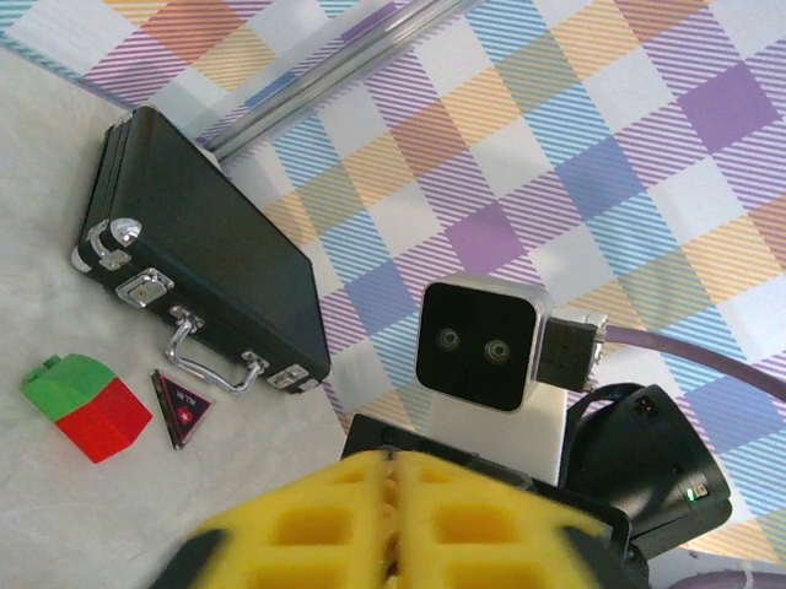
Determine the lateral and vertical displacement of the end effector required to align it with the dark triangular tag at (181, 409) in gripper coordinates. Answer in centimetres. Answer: 17.0 centimetres to the left and 18.7 centimetres down
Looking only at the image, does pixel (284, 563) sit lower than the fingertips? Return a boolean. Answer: true
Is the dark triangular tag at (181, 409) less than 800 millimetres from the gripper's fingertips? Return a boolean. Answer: true
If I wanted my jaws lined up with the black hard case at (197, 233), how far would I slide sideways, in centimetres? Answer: 17.2 centimetres to the left
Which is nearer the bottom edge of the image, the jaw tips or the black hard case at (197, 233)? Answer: the jaw tips
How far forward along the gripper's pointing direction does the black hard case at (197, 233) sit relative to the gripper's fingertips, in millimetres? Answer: 352 millimetres
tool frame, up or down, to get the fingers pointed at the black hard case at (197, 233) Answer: down
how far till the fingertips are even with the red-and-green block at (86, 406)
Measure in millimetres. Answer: 169 millimetres
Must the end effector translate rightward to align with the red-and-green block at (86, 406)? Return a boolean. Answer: false
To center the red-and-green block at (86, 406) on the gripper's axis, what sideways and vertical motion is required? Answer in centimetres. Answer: 18.7 centimetres to the left and 12.0 centimetres down
